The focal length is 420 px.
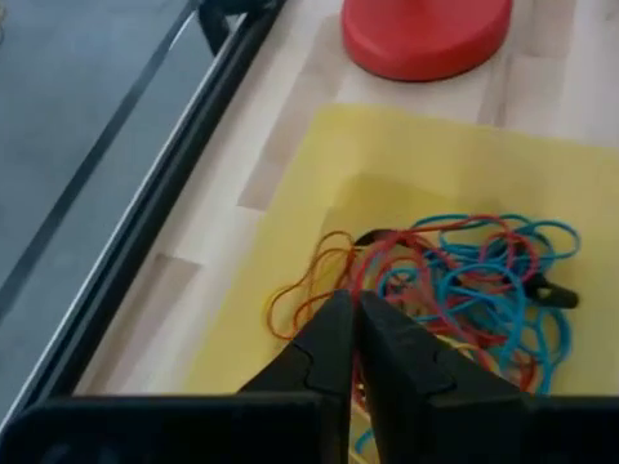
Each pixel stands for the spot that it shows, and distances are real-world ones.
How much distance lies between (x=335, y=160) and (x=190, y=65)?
1.789 m

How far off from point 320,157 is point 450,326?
5.80 inches

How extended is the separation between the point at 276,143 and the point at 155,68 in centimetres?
182.8

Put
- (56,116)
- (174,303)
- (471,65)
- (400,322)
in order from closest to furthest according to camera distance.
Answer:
(400,322) < (174,303) < (471,65) < (56,116)

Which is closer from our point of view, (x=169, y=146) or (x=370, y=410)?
(x=370, y=410)

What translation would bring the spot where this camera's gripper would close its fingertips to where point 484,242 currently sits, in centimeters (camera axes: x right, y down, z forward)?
(9.7, -1.3, 14.8)

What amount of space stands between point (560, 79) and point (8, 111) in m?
2.362

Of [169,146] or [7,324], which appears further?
[7,324]

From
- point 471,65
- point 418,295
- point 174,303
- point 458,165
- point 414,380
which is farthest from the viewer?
point 471,65

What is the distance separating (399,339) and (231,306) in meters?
0.220

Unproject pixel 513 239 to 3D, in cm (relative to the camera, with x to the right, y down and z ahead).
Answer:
(12.2, 0.4, 24.6)

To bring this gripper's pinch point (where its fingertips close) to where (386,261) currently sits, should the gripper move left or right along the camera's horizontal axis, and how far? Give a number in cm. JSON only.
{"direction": "right", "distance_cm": 3.6}

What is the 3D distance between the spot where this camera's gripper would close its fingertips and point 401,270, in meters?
0.150

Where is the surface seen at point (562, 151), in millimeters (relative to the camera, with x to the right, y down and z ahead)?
(142, -45, 230)

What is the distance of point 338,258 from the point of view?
0.289 m

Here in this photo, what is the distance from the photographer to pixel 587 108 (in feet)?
1.004

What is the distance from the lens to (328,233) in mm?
301

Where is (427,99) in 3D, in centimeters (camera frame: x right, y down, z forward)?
(9.7, -10.9, 34.2)

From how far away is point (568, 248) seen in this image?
0.860 ft

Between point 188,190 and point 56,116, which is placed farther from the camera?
point 56,116

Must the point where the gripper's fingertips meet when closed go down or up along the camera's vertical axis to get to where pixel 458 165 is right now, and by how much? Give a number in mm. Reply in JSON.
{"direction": "up", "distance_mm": 65}

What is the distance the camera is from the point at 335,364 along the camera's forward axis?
0.066 meters

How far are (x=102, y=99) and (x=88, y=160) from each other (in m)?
0.341

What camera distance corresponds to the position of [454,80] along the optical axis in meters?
0.346

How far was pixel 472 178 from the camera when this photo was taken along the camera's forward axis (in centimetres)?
28.7

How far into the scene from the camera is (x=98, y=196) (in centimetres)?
162.6

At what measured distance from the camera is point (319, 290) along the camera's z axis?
281 millimetres
